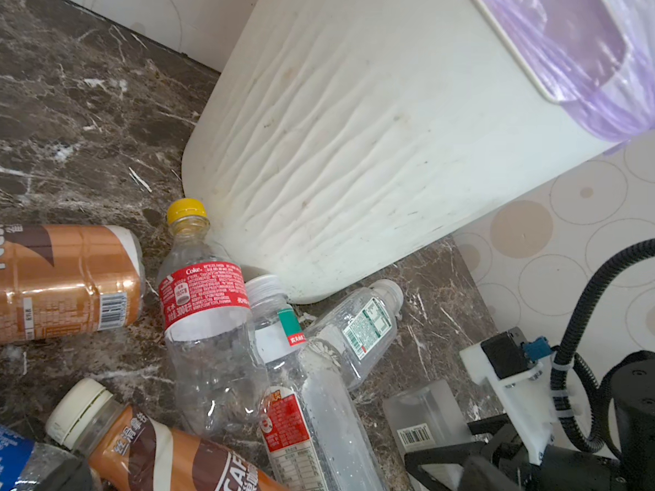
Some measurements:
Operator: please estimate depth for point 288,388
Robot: That's 24.3cm.
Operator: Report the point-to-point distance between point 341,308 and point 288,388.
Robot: Straight line: 10.1cm.
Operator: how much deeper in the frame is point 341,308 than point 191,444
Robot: Close to 14.2cm.
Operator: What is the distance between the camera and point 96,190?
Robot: 26.8cm from the camera.
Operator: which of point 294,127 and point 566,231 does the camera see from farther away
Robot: I think point 566,231.
